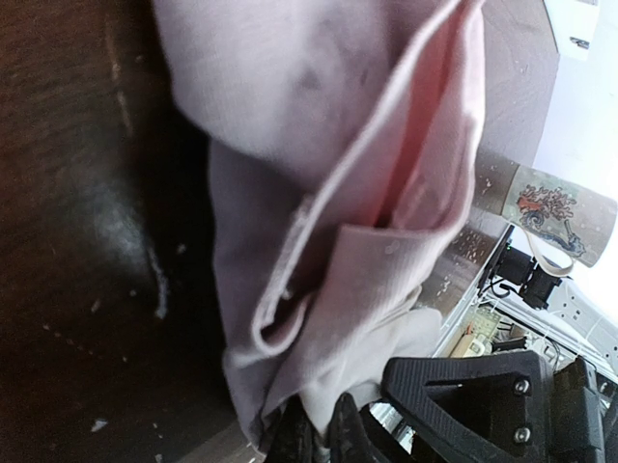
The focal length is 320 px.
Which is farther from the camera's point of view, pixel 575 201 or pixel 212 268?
pixel 575 201

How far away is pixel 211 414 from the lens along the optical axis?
0.248ft

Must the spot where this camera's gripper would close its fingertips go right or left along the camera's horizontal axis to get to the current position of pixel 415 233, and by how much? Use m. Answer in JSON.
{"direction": "right", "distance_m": 0.020}

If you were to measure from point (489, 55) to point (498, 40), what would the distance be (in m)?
0.017

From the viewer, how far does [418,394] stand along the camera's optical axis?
0.096 m

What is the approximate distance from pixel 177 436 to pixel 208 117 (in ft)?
0.248

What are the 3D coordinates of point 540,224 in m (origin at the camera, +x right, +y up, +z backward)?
(0.264, 0.020, -0.325)

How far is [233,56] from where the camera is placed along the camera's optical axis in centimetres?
3.8

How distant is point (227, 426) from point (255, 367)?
3.2 centimetres

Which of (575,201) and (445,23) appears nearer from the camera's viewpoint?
(445,23)

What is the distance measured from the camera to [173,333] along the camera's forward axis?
0.054 meters

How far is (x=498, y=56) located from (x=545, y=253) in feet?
1.172

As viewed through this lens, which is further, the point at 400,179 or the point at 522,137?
the point at 522,137

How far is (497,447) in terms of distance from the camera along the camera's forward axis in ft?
0.279

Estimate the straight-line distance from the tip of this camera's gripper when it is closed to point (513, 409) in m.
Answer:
0.073

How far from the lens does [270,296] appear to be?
0.060 meters

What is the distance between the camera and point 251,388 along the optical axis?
7.4cm

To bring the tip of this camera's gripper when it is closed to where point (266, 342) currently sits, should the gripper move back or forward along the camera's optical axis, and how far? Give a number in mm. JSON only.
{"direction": "back", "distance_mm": 28}

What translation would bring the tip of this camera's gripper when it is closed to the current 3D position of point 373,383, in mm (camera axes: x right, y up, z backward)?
(17, 5, -7)

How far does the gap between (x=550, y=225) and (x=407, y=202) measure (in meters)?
0.346

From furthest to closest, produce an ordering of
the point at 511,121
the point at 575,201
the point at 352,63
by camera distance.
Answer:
the point at 575,201 → the point at 511,121 → the point at 352,63

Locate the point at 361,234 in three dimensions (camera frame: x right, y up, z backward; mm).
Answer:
(9, 1, -68)

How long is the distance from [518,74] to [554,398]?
0.199 m

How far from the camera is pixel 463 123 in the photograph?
0.070 metres

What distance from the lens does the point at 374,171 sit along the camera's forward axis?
6.9 cm

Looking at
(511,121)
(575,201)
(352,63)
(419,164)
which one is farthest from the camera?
(575,201)

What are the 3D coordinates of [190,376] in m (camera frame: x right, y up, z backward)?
(-0.028, -0.030, -0.063)
